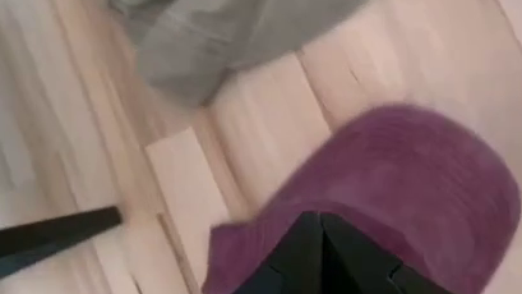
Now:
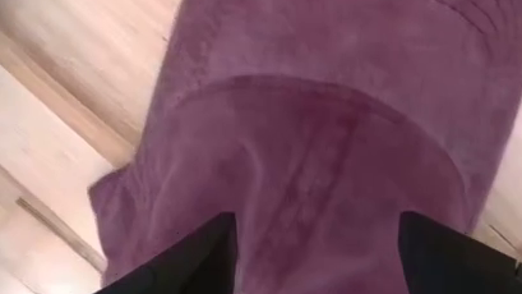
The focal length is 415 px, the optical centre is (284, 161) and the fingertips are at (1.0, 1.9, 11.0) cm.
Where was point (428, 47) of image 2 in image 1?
[447, 231]
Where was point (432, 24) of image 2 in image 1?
[452, 221]
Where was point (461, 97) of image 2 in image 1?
[457, 266]
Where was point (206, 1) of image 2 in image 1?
[339, 159]
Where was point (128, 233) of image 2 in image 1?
[231, 264]
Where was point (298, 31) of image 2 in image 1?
[386, 196]
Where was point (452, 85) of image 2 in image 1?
[455, 257]
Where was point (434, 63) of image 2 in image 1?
[449, 241]
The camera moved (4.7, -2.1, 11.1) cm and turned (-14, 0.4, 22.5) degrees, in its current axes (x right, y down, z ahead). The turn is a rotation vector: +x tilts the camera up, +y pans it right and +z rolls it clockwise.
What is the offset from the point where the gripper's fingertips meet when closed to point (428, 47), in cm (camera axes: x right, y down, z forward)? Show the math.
Match in image 1: (447, 231)
Lens distortion: small, but the shift is too small to rely on once the turn is undone
Estimated depth ≈ 13.8 cm
Right of the camera = (x − centre x) × depth / focal length = (428 − 284) × 13.8 / 415 = 4.8 cm
Down from the camera = (y − centre y) × depth / focal length = (47 − 161) × 13.8 / 415 = -3.8 cm
From the fingertips = (right, down, depth) − fingertips = (4.8, -3.8, 13.8) − (1.0, 1.9, 11.0) = (3.8, -5.7, 2.8) cm
If I closed now, would that point be between the fingertips? no
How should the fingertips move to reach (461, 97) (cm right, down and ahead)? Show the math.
Match in image 1: (457, 266)
Lens distortion: small
Without the rotation = (457, 266) rotated by (14, -0.4, -22.5) degrees = (459, 93)
Shift in y = 93 − 97 = -4 px, too small to triangulate
Estimated depth ≈ 14.6 cm
Right of the camera = (x − centre x) × depth / focal length = (461 − 284) × 14.6 / 415 = 6.2 cm
Down from the camera = (y − centre y) × depth / focal length = (97 − 161) × 14.6 / 415 = -2.3 cm
From the fingertips = (right, down, depth) − fingertips = (6.2, -2.3, 14.6) − (1.0, 1.9, 11.0) = (5.2, -4.2, 3.6) cm
If I closed now, would that point be between the fingertips? no
